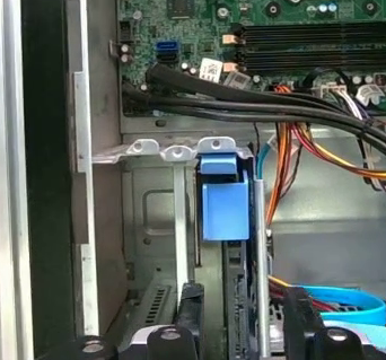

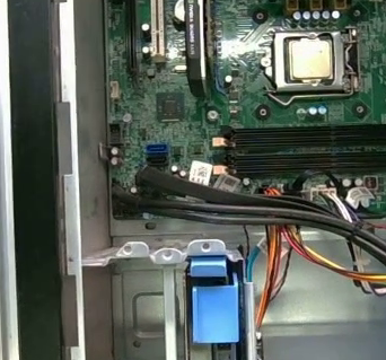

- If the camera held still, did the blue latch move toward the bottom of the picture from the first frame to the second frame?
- Yes
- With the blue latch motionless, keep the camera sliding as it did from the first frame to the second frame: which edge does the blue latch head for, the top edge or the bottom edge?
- The bottom edge
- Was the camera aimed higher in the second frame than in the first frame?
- Yes
